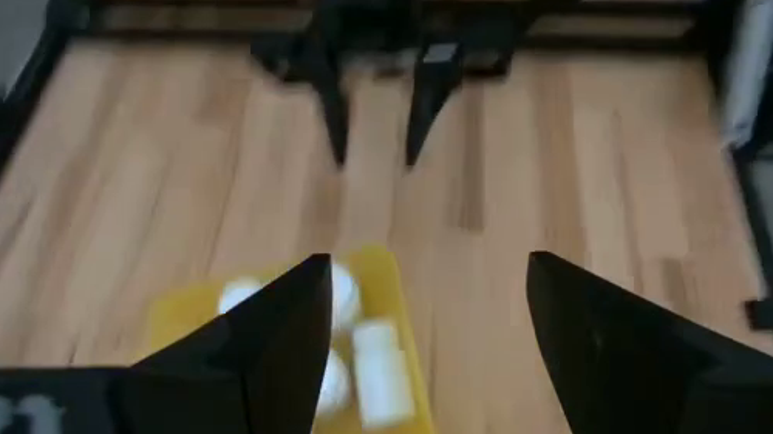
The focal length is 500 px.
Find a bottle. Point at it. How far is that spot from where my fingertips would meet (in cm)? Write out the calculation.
Where the fingertips would meet: at (437, 277), depth ≈ 11.0 cm
Bottle: at (384, 397), depth ≈ 35.3 cm
Forward = object depth - fingertip depth = 35.3 - 11.0 = 24.3 cm
Right of the fingertips ≈ -1.5 cm
Down from the fingertips ≈ 12.8 cm
Total distance = sqrt(forward^2 + right^2 + down^2) = sqrt(24.3^2 + (-1.5)^2 + 12.8^2) = 27.5 cm
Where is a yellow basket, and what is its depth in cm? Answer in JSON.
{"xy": [181, 312], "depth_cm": 37.2}
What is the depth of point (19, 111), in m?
0.526
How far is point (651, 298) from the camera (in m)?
0.418
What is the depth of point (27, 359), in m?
0.415
